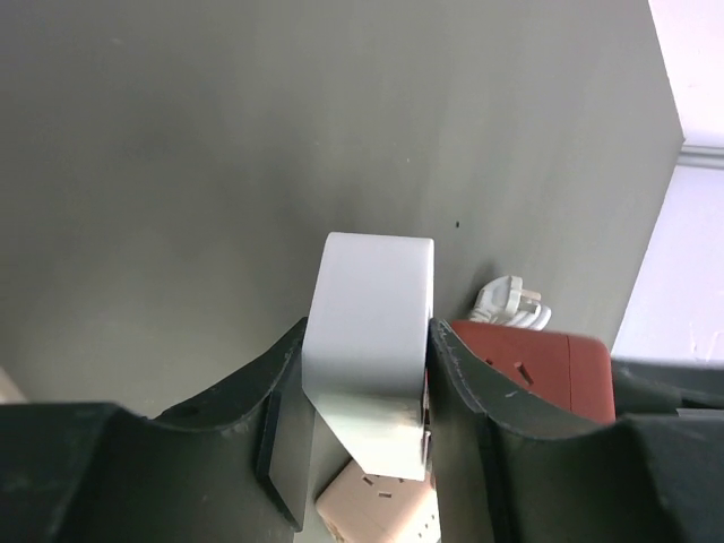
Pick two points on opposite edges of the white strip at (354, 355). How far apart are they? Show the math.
True span ≈ 3.1 cm
Edge pixels: (302, 354), (425, 358)
Apparent span = √((425 − 302)² + (358 − 354)²) = 123 px
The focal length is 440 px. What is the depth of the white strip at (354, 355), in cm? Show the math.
Distance from the camera = focal length × true span / apparent span = 440 × 3.1 / 123 = 11.1 cm
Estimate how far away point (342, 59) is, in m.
0.190
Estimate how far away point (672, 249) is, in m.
0.796
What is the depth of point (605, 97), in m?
0.430
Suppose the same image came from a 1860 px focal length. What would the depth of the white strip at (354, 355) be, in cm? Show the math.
Distance from the camera = focal length × true span / apparent span = 1860 × 3.1 / 123 = 46.9 cm
